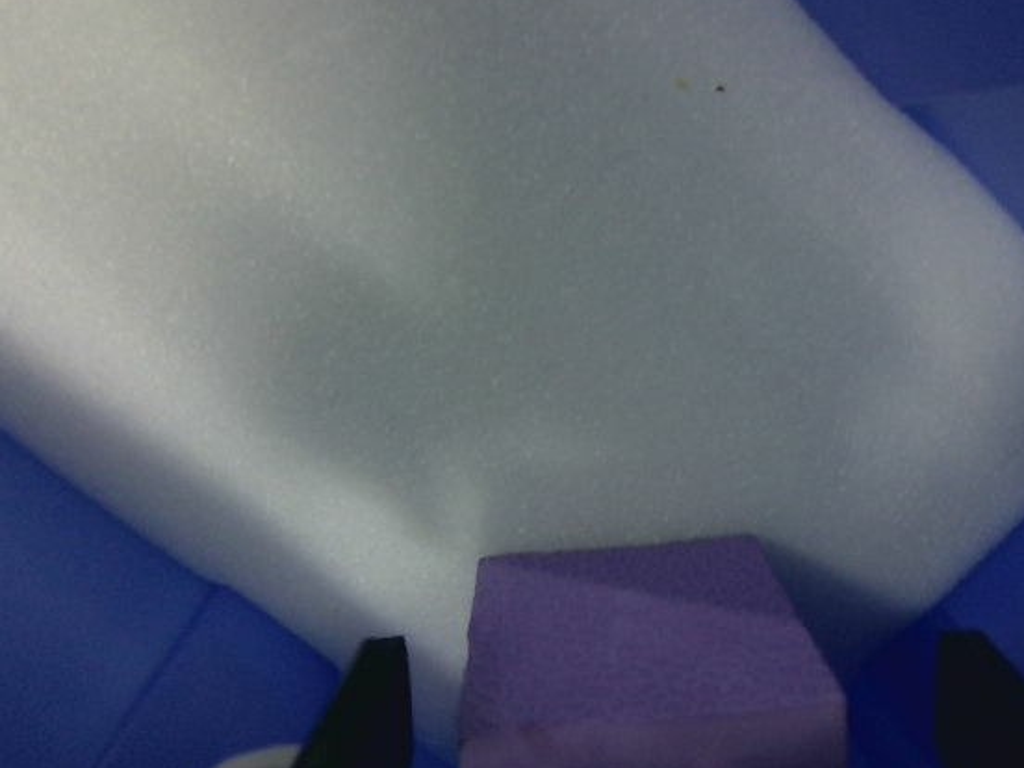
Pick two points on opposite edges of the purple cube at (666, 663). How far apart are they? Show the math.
Real size ≈ 5.9 cm
Endpoints: (468, 663), (826, 663)
Apparent size = 826 - 468 = 358 px
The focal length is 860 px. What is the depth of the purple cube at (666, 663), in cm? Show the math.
Distance from the camera = focal length × real size / apparent size = 860 × 5.9 / 358 = 14.2 cm
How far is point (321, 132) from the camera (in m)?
0.165
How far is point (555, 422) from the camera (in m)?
0.181
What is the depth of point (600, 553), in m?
0.184
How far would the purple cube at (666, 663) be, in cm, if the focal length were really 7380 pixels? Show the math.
Distance from the camera = focal length × real size / apparent size = 7380 × 5.9 / 358 = 121.6 cm
